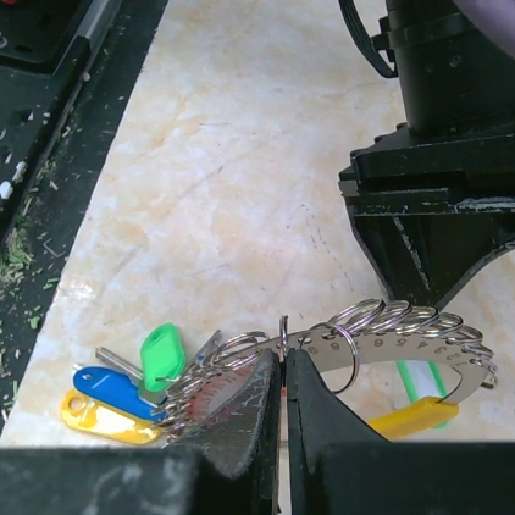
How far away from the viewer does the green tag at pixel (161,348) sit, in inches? I'd estimate 8.9 inches.
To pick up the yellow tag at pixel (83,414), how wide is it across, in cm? Probably around 1.3 centimetres.
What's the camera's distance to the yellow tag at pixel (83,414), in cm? About 21.9 centimetres from the camera.
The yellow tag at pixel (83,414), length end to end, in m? It's 0.043 metres long.
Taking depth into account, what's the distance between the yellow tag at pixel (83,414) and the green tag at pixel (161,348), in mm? Around 46 millimetres.
